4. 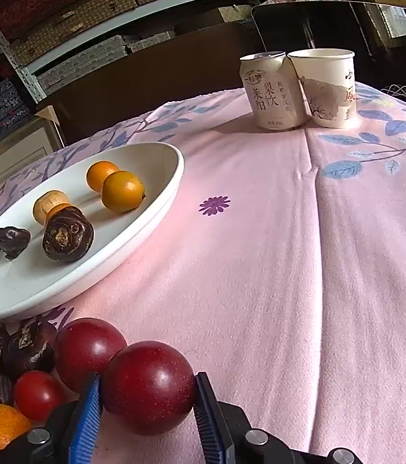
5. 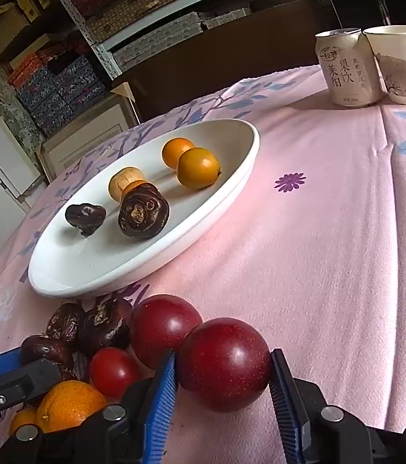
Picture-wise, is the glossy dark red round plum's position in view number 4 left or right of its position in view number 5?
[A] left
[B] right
[A] left
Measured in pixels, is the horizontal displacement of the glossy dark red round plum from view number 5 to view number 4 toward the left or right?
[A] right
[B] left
[B] left
